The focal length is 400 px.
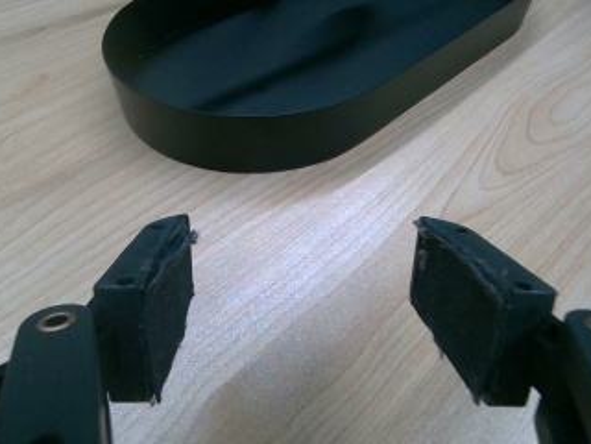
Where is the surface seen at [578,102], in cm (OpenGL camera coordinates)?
(14.6, 6.2, -21.9)

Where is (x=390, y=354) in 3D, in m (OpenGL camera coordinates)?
(0.030, -0.043, -0.132)

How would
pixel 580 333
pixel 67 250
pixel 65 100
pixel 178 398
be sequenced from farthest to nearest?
pixel 65 100 → pixel 67 250 → pixel 178 398 → pixel 580 333

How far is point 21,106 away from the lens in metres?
0.21

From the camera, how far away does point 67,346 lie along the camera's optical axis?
0.06 meters

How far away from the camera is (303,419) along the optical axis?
11.8 centimetres

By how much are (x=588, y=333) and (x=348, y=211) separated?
0.353ft

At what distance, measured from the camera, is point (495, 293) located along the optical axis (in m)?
0.07

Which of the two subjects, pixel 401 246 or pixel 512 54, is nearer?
pixel 401 246

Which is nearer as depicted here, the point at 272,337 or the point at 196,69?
the point at 272,337

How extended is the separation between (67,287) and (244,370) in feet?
0.24

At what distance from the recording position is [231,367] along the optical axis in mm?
126

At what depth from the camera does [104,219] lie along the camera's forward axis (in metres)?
0.16

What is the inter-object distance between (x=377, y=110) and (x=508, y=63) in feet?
0.36

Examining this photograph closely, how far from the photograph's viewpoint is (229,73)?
0.745ft

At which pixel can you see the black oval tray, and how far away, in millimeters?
(259, 139), 165 millimeters

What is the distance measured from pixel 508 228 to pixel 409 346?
0.07 metres

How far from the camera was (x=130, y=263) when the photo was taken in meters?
0.07
